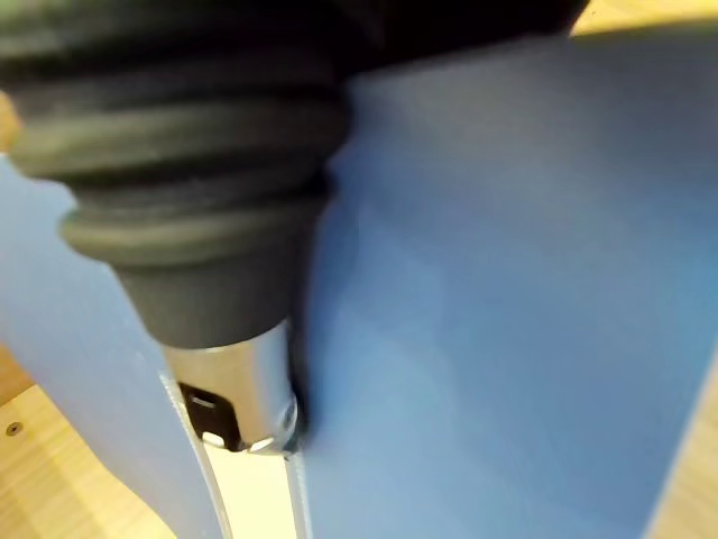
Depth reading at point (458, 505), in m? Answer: 0.093 m
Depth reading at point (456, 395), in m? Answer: 0.080 m
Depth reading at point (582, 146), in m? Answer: 0.053 m
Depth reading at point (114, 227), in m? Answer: 0.059 m
